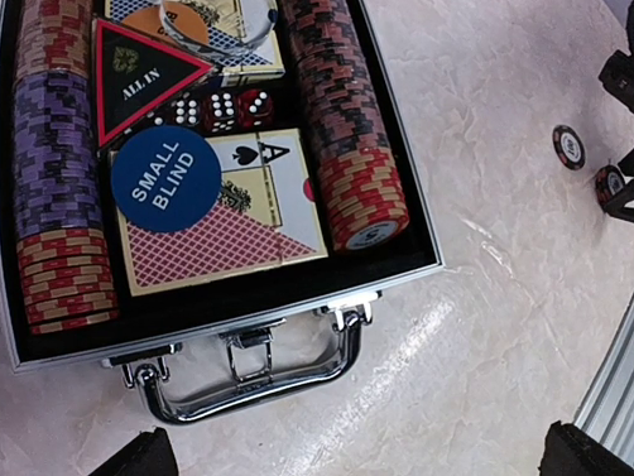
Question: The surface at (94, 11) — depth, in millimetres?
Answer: around 188 mm

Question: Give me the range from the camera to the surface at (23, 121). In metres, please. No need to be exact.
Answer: around 0.15 m

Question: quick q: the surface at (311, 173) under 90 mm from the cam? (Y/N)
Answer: N

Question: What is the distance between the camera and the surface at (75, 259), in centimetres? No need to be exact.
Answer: around 15 cm

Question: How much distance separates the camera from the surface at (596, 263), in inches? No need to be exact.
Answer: around 12 in

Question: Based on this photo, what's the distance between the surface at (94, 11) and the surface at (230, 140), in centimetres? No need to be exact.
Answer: around 10 cm

